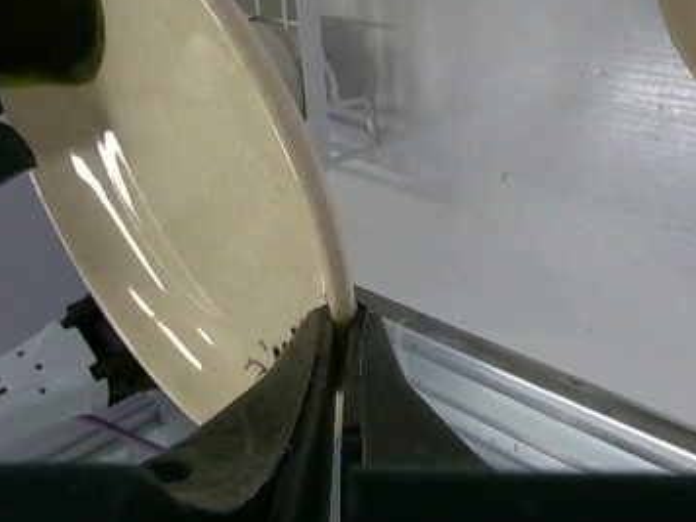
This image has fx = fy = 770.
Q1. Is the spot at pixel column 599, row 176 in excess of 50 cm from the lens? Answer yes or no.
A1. no

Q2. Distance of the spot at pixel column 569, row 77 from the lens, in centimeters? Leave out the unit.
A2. 35.9

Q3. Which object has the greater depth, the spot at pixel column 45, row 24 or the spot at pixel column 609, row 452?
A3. spot at pixel column 609, row 452

